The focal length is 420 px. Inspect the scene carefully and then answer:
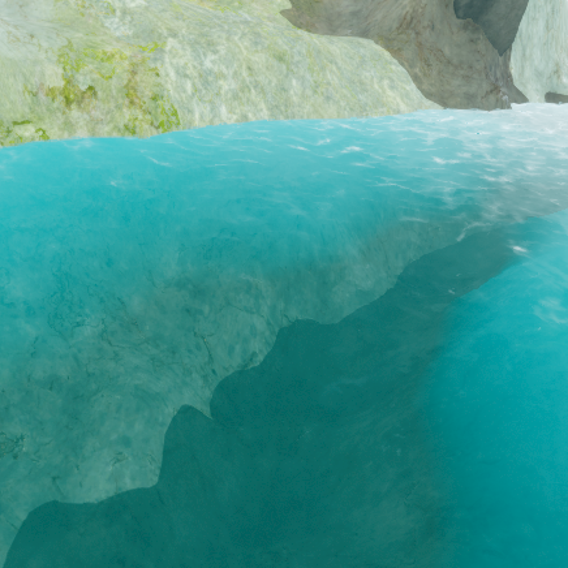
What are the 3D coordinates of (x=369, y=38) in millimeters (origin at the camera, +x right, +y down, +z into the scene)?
(5905, -17343, 29257)

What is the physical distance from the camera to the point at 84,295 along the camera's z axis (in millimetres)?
13317

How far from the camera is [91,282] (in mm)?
13687

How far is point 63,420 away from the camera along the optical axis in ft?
37.6

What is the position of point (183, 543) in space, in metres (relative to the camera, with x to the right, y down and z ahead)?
(-3.01, 7.59, 12.40)

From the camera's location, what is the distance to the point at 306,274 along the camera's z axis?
18132mm

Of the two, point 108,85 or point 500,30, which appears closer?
point 108,85

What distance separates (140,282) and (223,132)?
866cm

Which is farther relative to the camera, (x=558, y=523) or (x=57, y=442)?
(x=57, y=442)

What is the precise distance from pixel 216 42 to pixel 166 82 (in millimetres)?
4414

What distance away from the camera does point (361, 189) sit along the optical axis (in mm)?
21234

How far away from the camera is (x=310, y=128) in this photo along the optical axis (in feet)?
71.5

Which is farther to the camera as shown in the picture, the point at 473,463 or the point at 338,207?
the point at 338,207

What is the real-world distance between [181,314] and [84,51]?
11.9 meters

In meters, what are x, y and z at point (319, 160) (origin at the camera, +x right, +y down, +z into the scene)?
(1.74, -6.27, 21.10)

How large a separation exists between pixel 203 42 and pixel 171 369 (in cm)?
1594

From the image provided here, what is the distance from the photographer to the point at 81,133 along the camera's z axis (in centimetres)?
1551

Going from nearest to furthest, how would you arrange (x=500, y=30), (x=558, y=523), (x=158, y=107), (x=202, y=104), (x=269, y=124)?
(x=558, y=523) → (x=158, y=107) → (x=202, y=104) → (x=269, y=124) → (x=500, y=30)

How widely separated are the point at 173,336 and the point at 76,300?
11.8 feet

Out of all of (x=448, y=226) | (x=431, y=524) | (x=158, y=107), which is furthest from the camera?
(x=448, y=226)

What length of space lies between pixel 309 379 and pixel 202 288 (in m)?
5.93

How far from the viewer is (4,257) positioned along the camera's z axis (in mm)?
12041

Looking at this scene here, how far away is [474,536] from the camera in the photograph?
9.45 m
